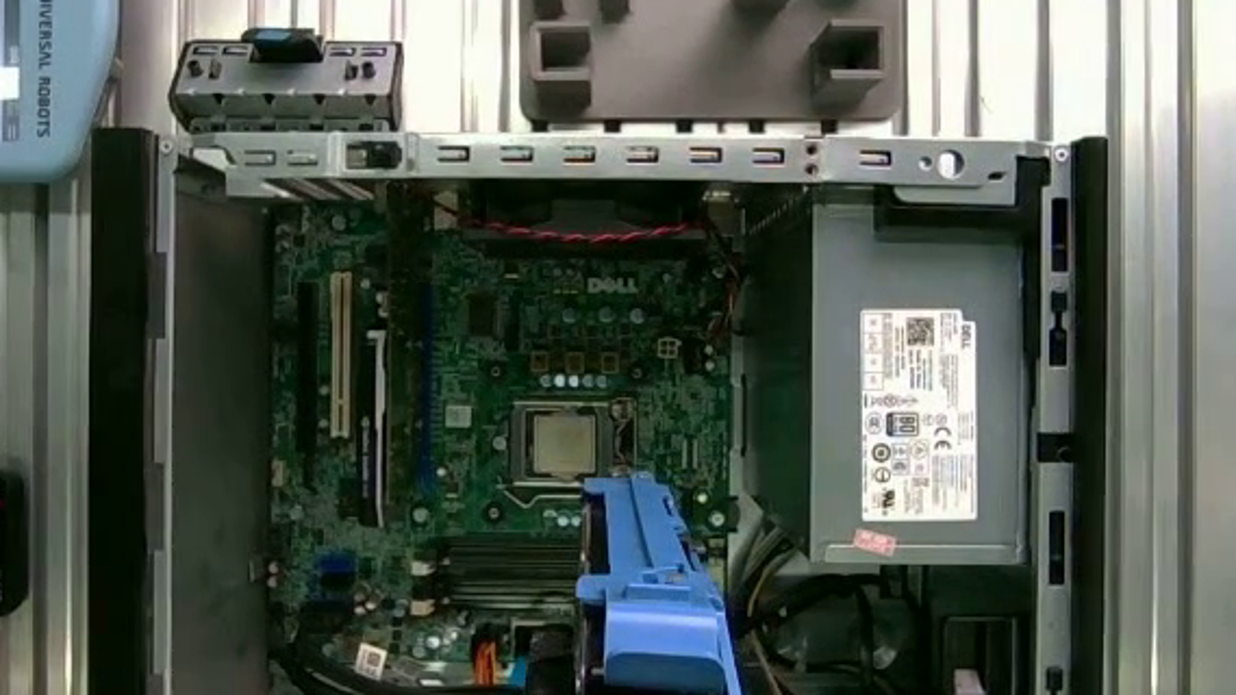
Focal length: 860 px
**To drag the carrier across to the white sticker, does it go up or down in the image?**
up

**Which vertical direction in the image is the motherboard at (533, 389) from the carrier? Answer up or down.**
up

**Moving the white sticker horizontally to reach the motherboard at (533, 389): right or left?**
left

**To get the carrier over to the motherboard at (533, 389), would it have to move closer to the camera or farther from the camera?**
farther

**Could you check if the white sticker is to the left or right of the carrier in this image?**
right

